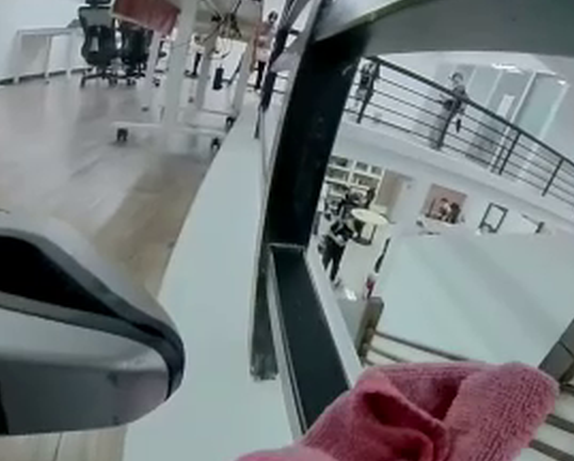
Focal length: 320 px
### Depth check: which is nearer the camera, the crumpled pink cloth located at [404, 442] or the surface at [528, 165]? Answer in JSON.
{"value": "crumpled pink cloth located at [404, 442]"}

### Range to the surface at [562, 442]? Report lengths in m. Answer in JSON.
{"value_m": 0.92}

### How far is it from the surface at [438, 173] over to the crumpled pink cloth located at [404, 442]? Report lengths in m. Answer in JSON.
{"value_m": 5.20}

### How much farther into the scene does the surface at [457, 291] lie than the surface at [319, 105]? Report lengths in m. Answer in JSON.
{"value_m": 1.72}

